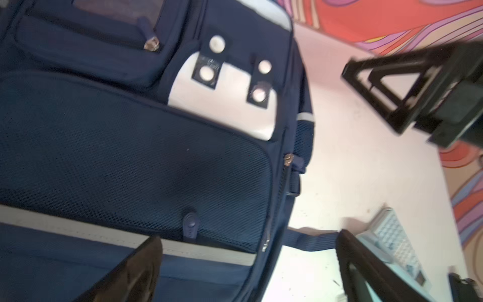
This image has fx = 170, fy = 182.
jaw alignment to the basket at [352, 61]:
Not in frame.
pre-approach fingertip alignment for the backpack at [131, 157]:
Left: 3.6 inches, up: 0.8 inches.
